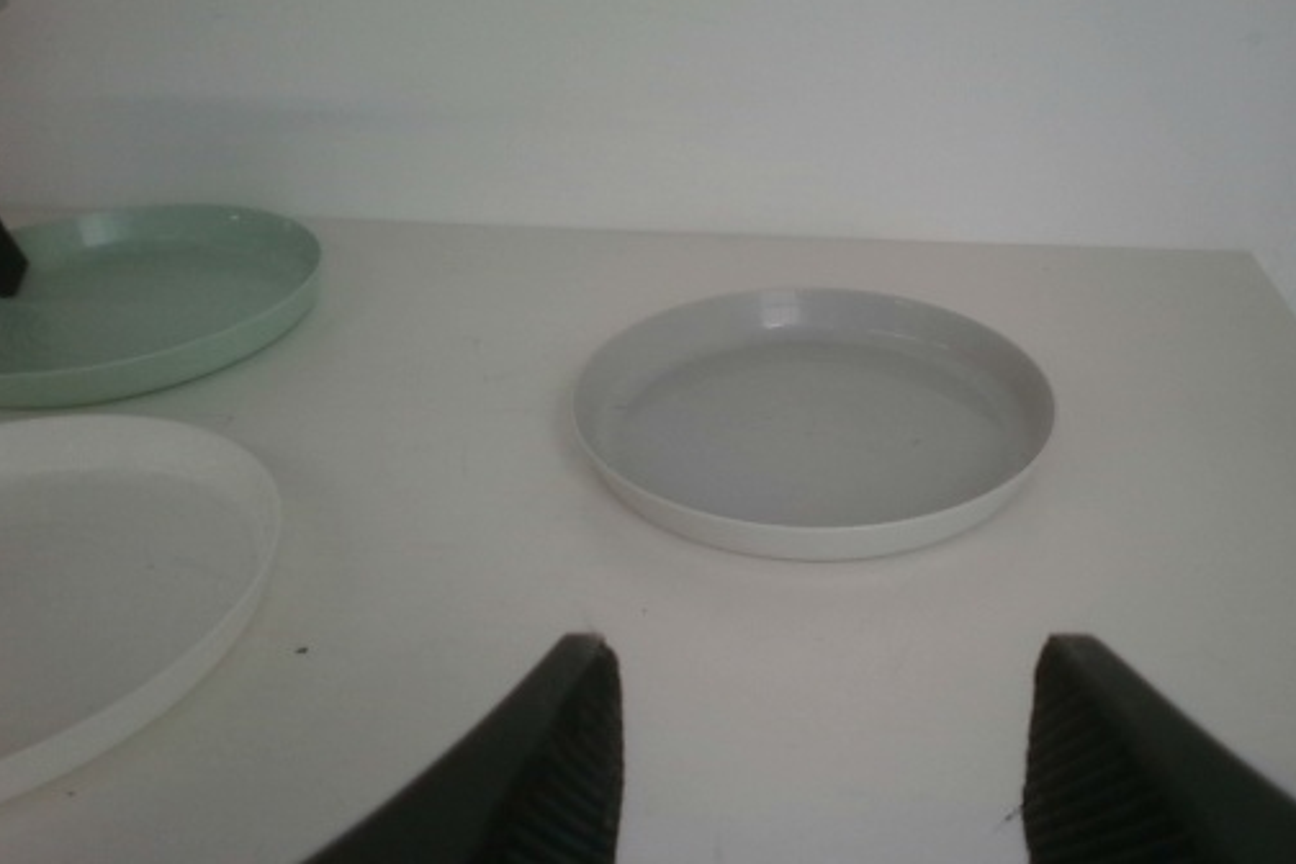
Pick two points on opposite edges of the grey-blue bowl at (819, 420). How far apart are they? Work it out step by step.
Real span ≈ 18.1 cm
Opposite edges: (577, 425), (1053, 425)
Span in the image = 1053 - 577 = 476 px
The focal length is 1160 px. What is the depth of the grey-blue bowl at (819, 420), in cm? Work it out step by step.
Distance = focal length * real span / span in the image = 1160 * 18.1 / 476 = 44.1 cm
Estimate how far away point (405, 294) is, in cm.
58.5
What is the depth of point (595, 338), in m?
0.542
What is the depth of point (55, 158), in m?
0.674
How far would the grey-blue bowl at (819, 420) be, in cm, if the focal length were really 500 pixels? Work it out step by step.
Distance = focal length * real span / span in the image = 500 * 18.1 / 476 = 19.0 cm
